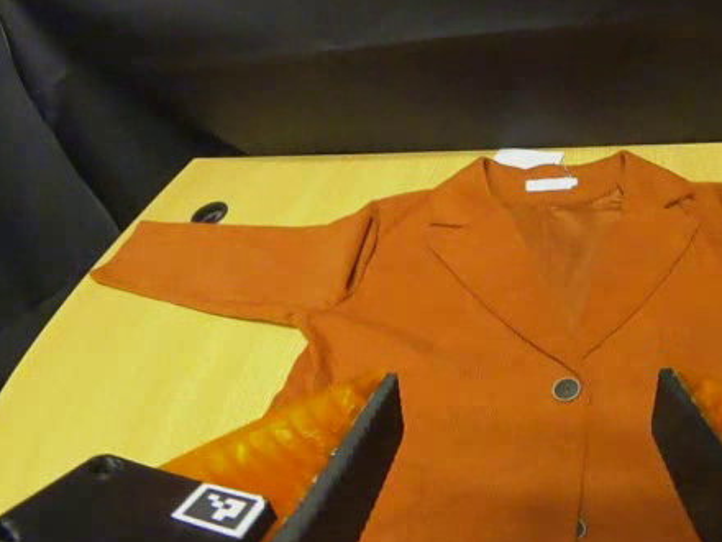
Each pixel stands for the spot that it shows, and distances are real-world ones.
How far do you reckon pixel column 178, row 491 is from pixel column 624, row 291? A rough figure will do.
0.39 metres.
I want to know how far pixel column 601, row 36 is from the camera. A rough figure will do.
0.41 metres.
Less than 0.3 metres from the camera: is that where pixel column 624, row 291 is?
No.
